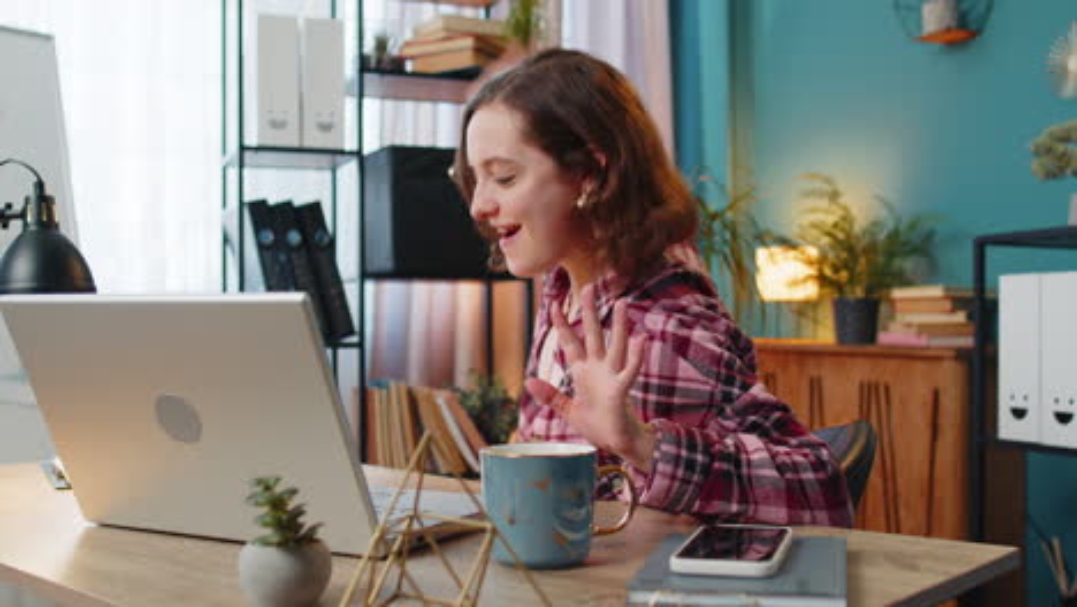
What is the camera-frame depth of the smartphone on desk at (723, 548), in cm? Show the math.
Edges: (674, 551), (787, 554)
True size across the view ≈ 7.9 cm
Size in pixels = √((787 − 674)² + (554 − 551)²) = 113 px
Focal length ≈ 1140 px
Depth = focal length × true size / size in pixels = 1140 × 7.9 / 113 = 79.7 cm
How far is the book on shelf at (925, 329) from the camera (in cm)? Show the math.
Edges: (888, 328), (972, 328)
True size across the view ≈ 21.3 cm
Size in pixels = 972 − 888 = 84 px
Depth = focal length × true size / size in pixels = 1140 × 21.3 / 84 = 289.1 cm
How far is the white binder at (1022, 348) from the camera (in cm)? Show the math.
Edges: (1020, 273), (1017, 442)
True size across the view ≈ 38.1 cm
Size in pixels = √((1020 − 1017)² + (442 − 273)²) = 169 px
Depth = focal length × true size / size in pixels = 1140 × 38.1 / 169 = 257.0 cm
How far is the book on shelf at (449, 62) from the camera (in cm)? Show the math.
Edges: (408, 67), (489, 57)
True size across the view ≈ 21.8 cm
Size in pixels = √((489 − 408)² + (67 − 57)²) = 82 px
Depth = focal length × true size / size in pixels = 1140 × 21.8 / 82 = 303.1 cm
